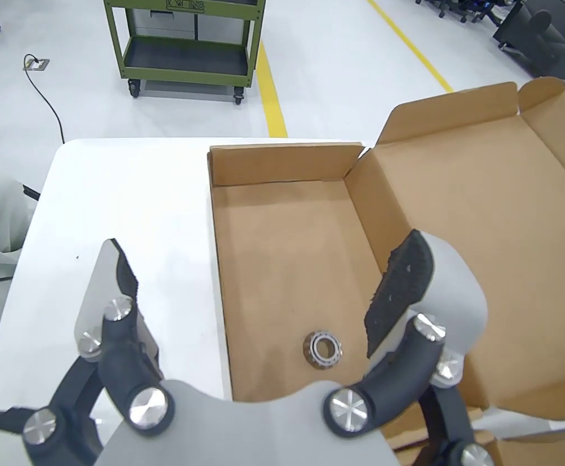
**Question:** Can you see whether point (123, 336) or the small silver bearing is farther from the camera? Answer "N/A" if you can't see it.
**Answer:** Of point (123, 336) and the small silver bearing, the one sitting further away is the small silver bearing.

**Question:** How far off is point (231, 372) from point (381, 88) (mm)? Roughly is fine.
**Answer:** Taking depth into account, point (381, 88) and point (231, 372) are 1937 mm apart.

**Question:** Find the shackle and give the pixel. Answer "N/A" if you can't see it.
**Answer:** N/A

